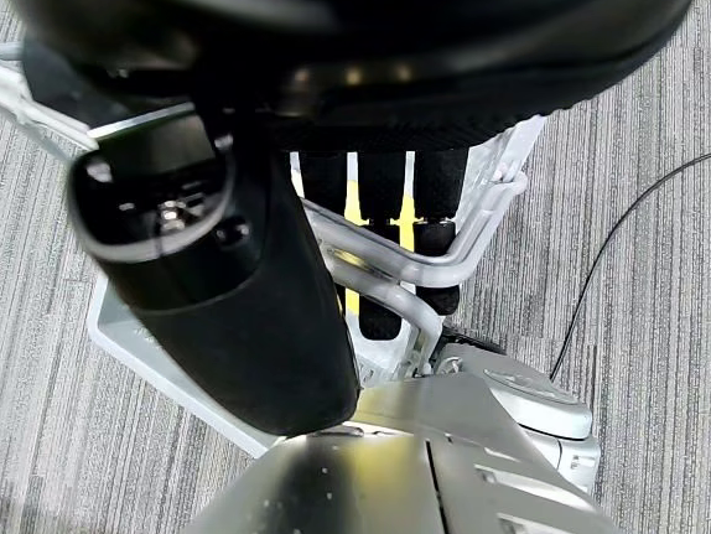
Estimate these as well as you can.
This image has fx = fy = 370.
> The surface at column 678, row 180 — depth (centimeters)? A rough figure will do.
Estimated at 58cm.
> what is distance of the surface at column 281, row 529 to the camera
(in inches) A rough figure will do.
I'd estimate 3in.
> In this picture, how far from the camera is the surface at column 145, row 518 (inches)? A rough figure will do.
26in, roughly.
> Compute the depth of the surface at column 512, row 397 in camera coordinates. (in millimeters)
The depth is 280mm.
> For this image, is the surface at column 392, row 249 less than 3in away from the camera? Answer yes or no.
No.
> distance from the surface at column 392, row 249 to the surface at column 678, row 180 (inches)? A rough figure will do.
Estimated: 27in.
